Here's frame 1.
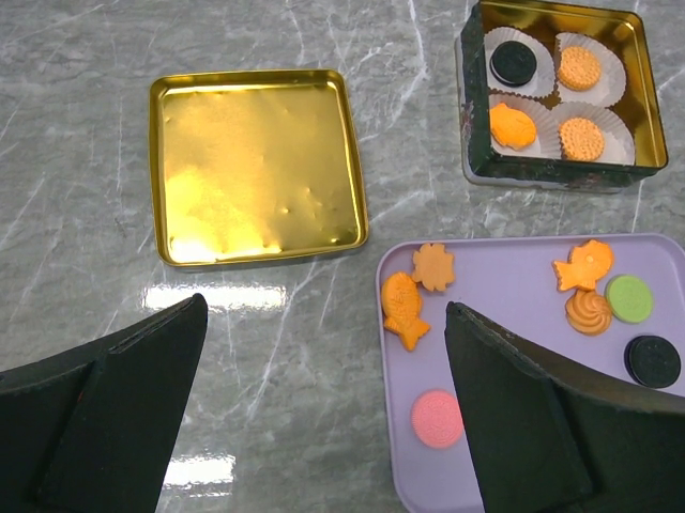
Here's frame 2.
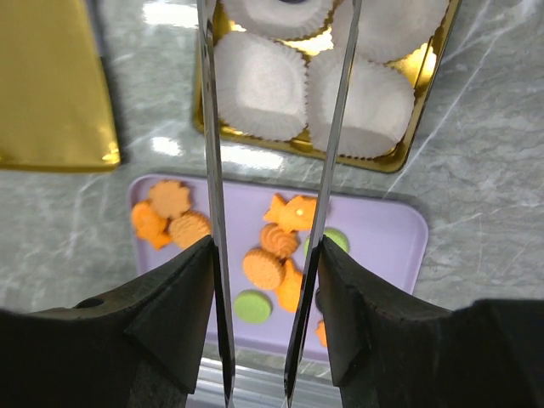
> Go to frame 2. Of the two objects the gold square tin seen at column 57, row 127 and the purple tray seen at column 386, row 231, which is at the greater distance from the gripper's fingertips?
the gold square tin
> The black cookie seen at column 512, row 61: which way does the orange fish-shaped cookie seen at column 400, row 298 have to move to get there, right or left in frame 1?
right
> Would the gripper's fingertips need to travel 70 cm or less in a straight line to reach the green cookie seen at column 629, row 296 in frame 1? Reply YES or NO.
YES
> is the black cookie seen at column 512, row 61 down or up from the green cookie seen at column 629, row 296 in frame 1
up
